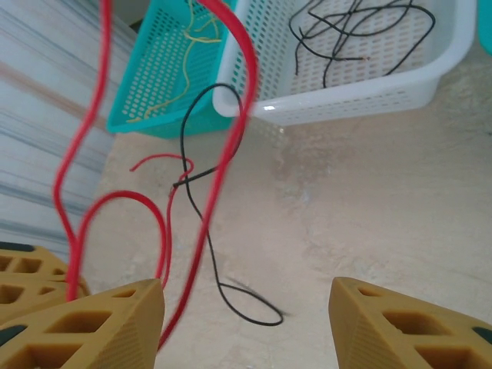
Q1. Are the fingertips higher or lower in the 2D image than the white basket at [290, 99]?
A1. lower

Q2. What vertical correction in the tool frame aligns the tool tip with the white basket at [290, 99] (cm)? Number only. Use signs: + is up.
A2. +1.0

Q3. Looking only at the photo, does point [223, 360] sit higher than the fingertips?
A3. no

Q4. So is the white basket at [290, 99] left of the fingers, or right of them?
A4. right

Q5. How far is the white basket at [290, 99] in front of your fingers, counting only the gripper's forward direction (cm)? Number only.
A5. 24.2

